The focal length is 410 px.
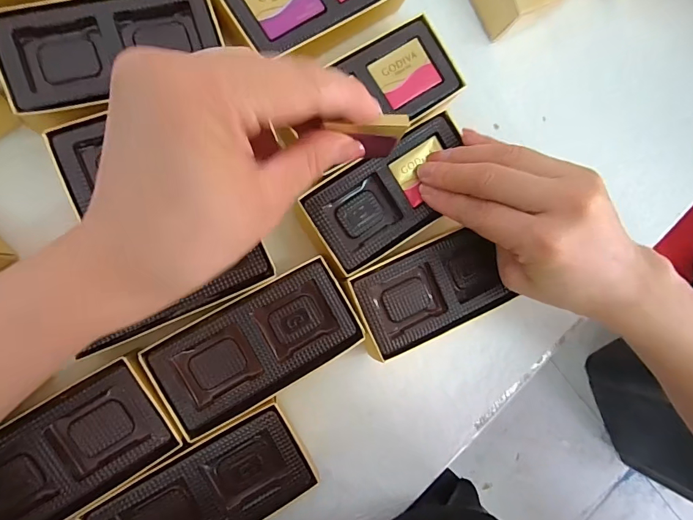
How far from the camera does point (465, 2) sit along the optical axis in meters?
0.30

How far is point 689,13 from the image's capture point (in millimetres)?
363

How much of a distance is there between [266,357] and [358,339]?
0.182 feet

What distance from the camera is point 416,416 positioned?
281 mm

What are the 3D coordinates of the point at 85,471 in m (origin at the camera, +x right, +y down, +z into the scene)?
(-0.136, 0.110, 0.205)

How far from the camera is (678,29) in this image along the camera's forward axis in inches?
14.21

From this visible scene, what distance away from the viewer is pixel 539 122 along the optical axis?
1.049 ft

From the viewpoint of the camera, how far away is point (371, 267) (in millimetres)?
248

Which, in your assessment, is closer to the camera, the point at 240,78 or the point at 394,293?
the point at 240,78

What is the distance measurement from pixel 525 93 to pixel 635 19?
0.13 meters

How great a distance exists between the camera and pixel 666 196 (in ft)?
1.13

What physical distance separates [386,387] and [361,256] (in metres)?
0.10

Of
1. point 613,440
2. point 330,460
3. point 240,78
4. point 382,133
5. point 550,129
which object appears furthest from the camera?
point 613,440

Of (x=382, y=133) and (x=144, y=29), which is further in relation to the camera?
(x=144, y=29)

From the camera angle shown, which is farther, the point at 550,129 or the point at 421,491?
the point at 550,129

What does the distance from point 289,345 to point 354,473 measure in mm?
106

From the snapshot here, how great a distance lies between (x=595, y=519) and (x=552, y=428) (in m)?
0.29

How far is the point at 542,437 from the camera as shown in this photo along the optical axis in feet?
3.71

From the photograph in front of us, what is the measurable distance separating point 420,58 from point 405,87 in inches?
0.85

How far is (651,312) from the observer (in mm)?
235

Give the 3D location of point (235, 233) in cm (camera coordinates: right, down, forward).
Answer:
(-4.0, -1.0, 14.6)

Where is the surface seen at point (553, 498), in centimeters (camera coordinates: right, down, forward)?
(57.0, 65.7, 112.4)

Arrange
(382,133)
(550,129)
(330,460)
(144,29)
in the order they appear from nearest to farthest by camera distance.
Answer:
1. (382,133)
2. (144,29)
3. (330,460)
4. (550,129)
